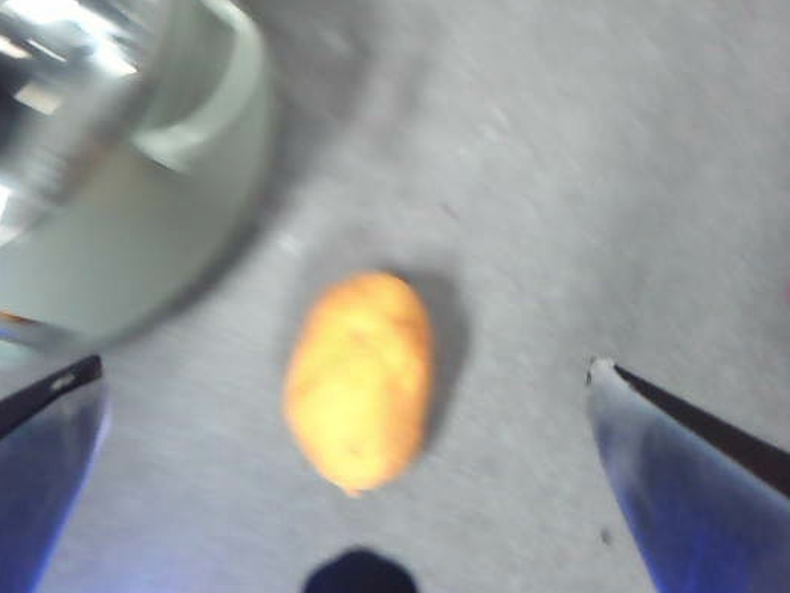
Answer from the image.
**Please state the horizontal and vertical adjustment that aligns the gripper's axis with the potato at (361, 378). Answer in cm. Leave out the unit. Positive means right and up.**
(1, -9)

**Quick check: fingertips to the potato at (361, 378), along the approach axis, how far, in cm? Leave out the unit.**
13

